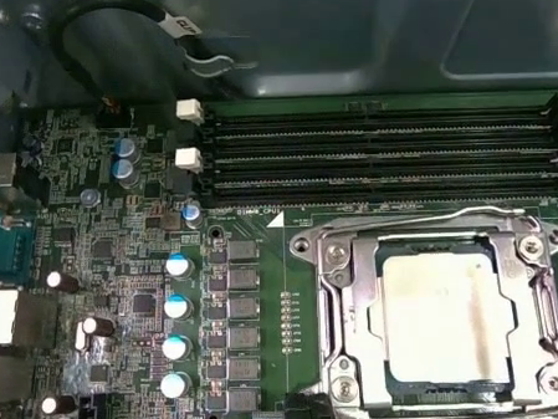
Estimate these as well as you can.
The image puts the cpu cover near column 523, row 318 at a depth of 0.165m.
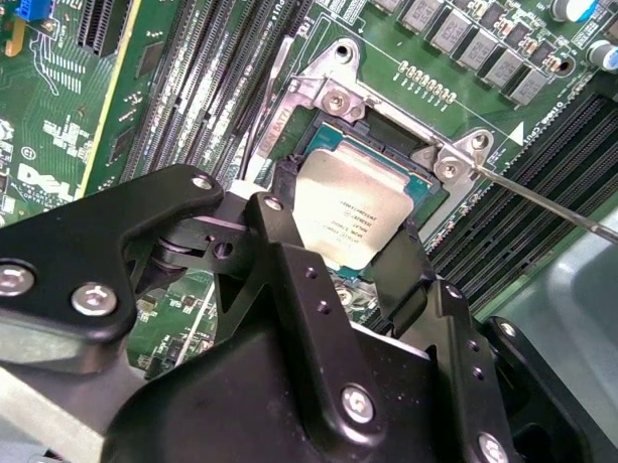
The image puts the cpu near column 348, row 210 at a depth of 0.146m.
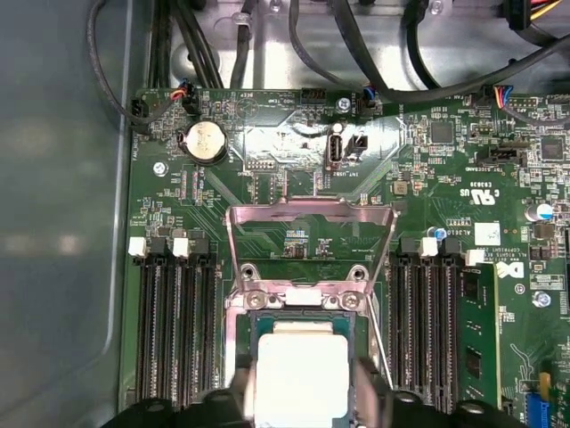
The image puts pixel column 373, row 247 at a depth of 0.179m.
